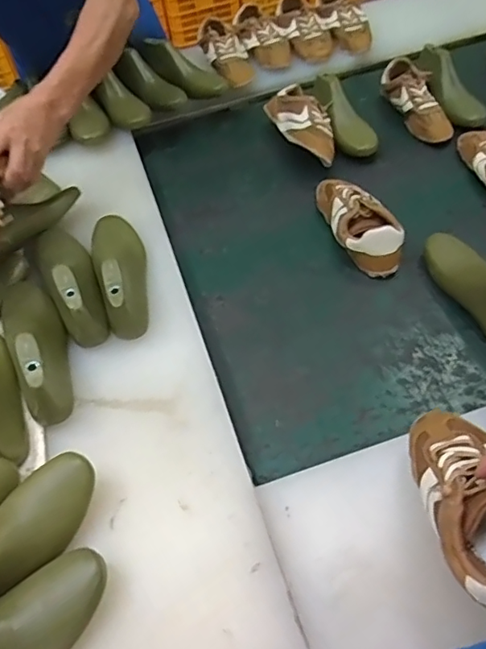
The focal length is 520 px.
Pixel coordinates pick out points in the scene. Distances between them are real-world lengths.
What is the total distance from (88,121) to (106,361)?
583 millimetres

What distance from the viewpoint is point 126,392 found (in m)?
0.688

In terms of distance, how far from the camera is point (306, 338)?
0.750 metres

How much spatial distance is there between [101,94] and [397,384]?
83.9cm

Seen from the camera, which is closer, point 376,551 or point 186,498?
point 376,551

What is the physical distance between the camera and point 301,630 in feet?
1.645

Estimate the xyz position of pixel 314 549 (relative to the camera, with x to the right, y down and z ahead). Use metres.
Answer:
(0.074, 0.233, 0.538)

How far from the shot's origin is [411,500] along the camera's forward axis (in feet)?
1.732

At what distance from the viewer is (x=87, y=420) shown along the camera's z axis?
0.659m

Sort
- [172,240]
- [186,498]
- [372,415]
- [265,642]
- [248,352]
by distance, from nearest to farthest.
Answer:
[265,642] < [186,498] < [372,415] < [248,352] < [172,240]

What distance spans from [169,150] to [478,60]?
0.756m

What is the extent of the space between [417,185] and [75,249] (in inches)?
26.00

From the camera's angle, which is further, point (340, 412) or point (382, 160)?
point (382, 160)

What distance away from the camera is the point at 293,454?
2.147 ft

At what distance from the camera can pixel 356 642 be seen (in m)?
0.478

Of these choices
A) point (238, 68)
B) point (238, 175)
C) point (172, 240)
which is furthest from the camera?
point (238, 68)

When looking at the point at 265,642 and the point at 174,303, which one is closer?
the point at 265,642

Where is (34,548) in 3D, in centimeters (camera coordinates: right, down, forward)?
(-21.2, 22.8, 52.9)

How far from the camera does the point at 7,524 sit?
0.519 meters

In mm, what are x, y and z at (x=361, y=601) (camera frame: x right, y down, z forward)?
(113, 264, 496)

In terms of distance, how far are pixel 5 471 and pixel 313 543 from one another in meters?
0.354

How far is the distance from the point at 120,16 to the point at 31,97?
0.651 feet

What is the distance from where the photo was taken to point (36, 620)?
487 mm
